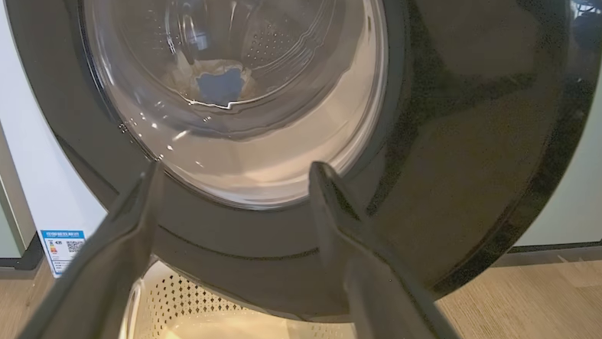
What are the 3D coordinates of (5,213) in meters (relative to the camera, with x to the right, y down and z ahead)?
(-0.447, 0.073, 0.515)

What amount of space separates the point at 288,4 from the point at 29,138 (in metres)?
0.377

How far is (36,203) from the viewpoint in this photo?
50.8 centimetres

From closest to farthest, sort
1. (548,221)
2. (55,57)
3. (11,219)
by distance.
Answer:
(55,57) → (11,219) → (548,221)

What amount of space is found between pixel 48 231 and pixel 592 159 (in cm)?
85.8

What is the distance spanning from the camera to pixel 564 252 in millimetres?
890

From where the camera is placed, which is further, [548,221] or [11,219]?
[548,221]

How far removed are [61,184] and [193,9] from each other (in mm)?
314

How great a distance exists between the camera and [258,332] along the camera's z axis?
0.621 m

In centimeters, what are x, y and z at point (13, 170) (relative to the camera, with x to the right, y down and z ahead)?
(-40.6, 0.6, 47.6)

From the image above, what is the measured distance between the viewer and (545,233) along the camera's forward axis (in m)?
0.747

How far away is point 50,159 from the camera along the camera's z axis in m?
0.465

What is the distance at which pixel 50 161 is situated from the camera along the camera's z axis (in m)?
0.467

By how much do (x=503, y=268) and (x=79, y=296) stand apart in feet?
2.930

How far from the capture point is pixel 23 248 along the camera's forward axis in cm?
56.5

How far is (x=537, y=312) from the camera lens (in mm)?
752

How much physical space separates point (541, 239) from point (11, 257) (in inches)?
36.64

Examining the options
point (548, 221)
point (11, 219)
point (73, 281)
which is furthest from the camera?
point (548, 221)

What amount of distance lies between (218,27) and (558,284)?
802 mm

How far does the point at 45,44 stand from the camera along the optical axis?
337 millimetres

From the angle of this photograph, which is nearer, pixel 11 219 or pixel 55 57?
pixel 55 57

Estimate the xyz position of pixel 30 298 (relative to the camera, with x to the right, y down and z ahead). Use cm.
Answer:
(-48.1, 23.7, 62.8)
